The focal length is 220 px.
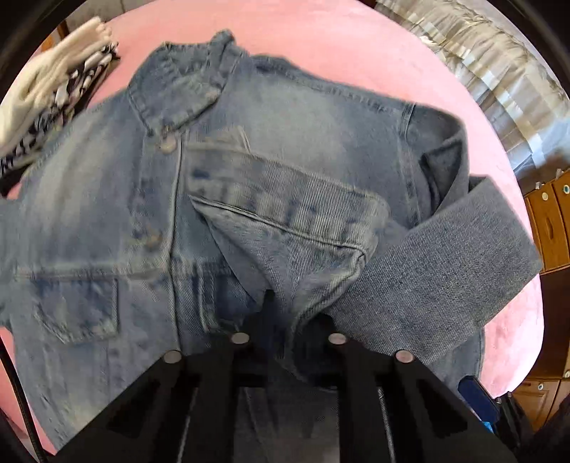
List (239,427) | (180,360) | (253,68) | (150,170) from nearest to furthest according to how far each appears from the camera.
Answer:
(180,360)
(239,427)
(150,170)
(253,68)

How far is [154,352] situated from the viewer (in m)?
0.116

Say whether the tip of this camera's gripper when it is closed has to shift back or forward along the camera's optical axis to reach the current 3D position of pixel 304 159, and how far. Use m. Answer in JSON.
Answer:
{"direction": "forward", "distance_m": 0.034}

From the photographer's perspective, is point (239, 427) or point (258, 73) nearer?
point (239, 427)

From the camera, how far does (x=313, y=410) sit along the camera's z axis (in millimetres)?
112

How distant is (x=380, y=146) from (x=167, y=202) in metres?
0.190

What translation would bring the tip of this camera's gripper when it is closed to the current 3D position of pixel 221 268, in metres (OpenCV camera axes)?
(-0.040, -0.018, 0.009)

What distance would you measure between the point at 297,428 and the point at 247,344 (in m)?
0.094

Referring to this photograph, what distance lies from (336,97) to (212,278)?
212 millimetres

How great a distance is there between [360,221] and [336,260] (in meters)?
0.026

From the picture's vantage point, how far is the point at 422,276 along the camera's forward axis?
0.100 metres

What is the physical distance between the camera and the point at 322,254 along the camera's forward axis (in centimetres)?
11.5

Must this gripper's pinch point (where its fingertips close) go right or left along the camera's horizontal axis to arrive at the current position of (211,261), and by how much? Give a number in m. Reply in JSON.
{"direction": "left", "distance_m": 0.047}

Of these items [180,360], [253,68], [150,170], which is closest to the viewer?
[180,360]

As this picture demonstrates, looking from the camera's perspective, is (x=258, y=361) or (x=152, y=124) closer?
(x=258, y=361)

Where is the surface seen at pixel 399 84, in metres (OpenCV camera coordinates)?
(0.166, -0.225, 0.220)

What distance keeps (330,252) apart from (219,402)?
0.089 metres

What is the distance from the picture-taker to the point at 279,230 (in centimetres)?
12.1

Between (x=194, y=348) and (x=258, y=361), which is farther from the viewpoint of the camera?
(x=194, y=348)

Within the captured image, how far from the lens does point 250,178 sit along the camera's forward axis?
12.9 cm

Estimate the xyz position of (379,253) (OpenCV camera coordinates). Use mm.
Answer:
(53, 7, 113)

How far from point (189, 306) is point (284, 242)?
74mm

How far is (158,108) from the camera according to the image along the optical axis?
0.564 ft

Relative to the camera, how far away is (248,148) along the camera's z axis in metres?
0.160

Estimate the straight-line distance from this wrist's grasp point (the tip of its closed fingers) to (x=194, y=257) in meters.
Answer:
0.064

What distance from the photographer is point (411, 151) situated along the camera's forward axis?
180 mm

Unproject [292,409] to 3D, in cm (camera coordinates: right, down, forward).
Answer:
(0.6, 10.8, 11.1)
